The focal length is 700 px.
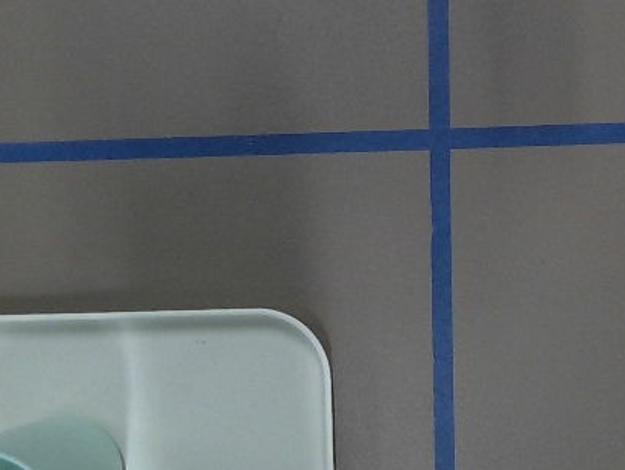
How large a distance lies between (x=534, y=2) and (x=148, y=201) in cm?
21.2

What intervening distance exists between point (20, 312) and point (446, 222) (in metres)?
0.220

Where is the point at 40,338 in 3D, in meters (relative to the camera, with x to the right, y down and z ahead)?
(-0.137, 0.052, 0.362)

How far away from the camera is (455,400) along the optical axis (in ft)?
1.127

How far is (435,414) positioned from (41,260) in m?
0.213

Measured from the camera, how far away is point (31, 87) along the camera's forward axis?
0.360 metres

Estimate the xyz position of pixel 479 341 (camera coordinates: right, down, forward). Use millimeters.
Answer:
(83, 53, 341)

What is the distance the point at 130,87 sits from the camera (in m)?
0.355

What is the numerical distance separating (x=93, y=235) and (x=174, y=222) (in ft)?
0.136

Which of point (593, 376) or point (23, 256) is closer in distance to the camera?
point (593, 376)

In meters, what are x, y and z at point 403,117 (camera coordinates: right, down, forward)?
(0.045, -0.057, 0.341)

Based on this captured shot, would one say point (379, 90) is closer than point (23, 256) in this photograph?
Yes

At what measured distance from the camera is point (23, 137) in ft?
1.187

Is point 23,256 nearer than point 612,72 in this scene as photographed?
No

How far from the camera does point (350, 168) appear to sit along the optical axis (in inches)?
13.57

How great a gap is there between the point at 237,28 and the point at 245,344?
0.510 ft

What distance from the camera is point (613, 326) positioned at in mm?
334

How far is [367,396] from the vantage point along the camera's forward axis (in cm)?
34.8

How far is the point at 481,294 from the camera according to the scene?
340 millimetres

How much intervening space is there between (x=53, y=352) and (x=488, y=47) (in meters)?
0.263

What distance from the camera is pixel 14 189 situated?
1.192 feet
